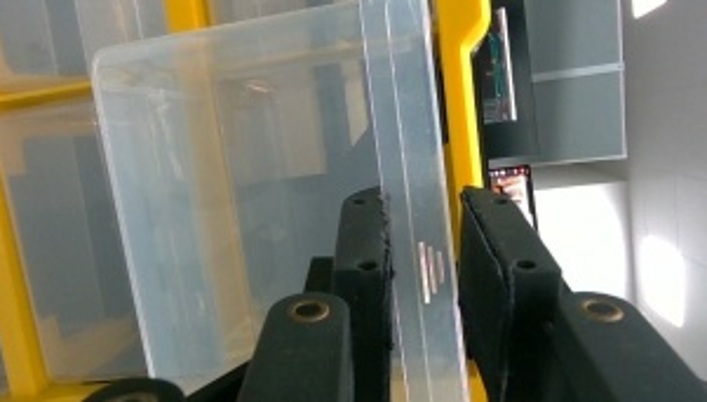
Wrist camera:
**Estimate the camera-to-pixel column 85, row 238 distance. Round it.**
0.2 m

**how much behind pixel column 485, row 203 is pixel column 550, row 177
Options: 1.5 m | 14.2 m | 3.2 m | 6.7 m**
3.2 m

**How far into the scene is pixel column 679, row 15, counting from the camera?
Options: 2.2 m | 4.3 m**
2.2 m

